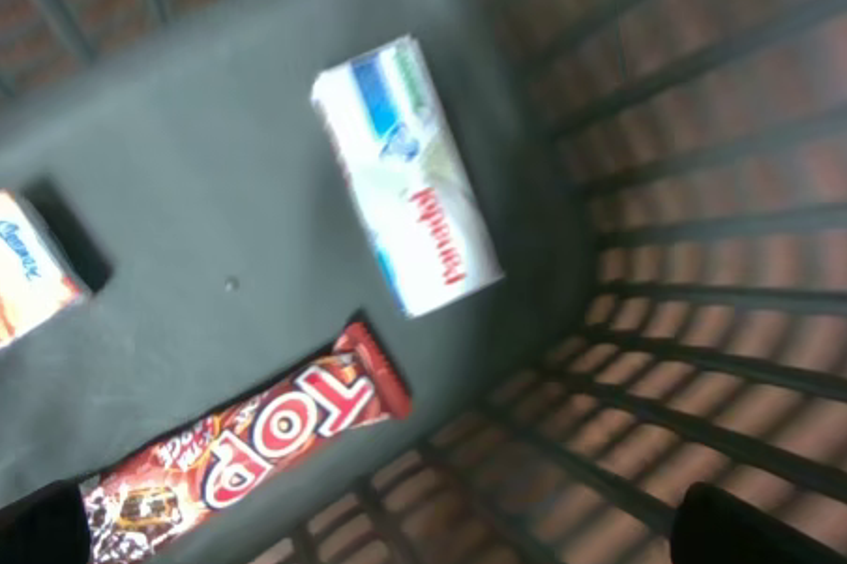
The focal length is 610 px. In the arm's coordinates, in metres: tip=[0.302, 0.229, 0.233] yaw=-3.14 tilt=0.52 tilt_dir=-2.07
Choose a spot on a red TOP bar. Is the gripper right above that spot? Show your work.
Red TOP bar: at (244, 460)
Spot straight below the gripper: (262, 364)
Gap right in the image: about -0.009 m
Gap up in the image: about -0.043 m
Image right, in the arm's axes = (cos(yaw), sin(yaw)) = (cos(-3.14), sin(-3.14)) = (-1.000, -0.002)
Image up, in the arm's axes = (-sin(yaw), cos(yaw)) = (0.002, -1.000)
Move = gap right * image right + gap up * image up = -0.009 * (-1.000, -0.002) + (-0.043) * (0.002, -1.000) = (0.009, 0.043) m
Goal = tip + move = (0.302, 0.229) + (0.009, 0.043) = (0.311, 0.272) m
Distance to move = sqrt(0.009^2 + 0.043^2) = 0.044 m
Lined up (within 0.02 m)? 0.044 >= 0.02, so no
